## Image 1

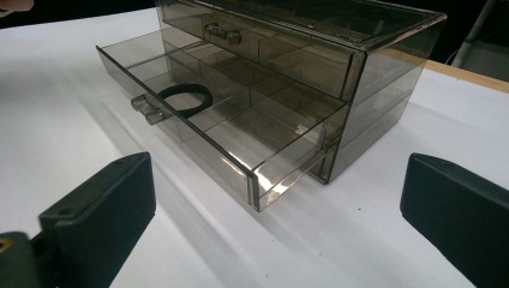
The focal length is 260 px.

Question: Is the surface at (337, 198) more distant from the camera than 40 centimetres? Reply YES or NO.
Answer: NO.

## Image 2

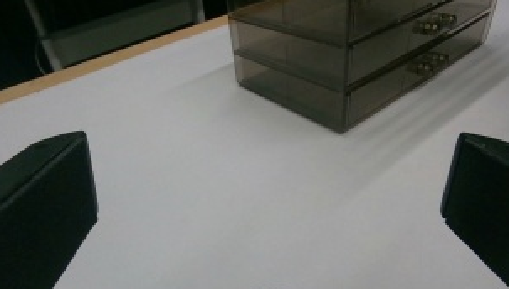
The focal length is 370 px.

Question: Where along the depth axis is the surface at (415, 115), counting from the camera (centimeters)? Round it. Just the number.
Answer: 30

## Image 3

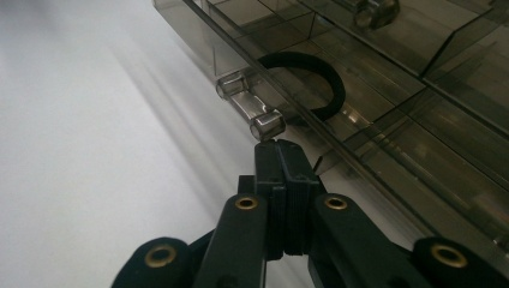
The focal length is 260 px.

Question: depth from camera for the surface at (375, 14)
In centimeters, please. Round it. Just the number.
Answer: 9

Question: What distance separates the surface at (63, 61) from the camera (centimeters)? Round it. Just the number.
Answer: 19

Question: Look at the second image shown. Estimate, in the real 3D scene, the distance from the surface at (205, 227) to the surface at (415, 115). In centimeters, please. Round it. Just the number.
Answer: 20

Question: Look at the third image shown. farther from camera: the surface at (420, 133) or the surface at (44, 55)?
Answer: surface at (44, 55)

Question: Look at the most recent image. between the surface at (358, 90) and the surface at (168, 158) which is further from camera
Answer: surface at (358, 90)

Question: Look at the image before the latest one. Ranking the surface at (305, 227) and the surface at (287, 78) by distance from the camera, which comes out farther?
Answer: surface at (287, 78)

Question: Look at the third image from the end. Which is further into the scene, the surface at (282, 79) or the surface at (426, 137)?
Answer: surface at (426, 137)

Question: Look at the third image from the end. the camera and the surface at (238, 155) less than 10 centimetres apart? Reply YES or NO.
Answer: NO.

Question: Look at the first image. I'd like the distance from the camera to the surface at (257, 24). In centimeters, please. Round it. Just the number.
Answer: 18

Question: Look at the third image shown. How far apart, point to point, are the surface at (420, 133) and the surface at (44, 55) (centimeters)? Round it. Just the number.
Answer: 27

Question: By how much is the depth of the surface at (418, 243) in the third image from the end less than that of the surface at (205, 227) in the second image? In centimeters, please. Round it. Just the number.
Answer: 6

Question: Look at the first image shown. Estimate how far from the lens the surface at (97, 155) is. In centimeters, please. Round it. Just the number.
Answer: 22

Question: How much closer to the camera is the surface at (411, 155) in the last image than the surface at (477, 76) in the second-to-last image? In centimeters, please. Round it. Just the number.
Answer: 19

